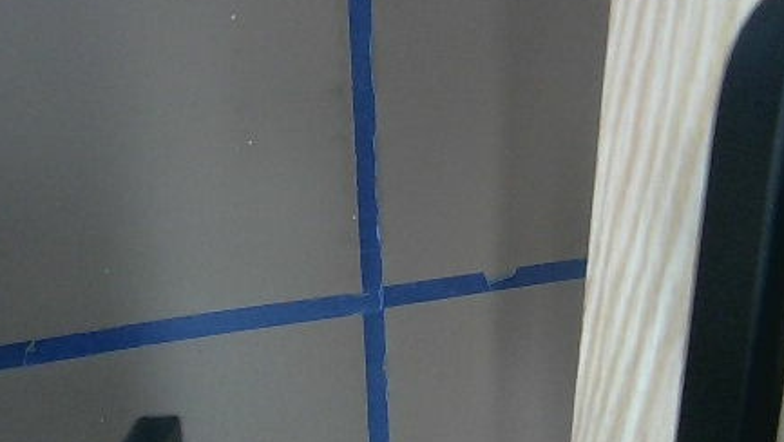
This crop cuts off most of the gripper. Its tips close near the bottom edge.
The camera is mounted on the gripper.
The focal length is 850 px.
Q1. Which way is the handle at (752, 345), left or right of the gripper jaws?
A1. Right.

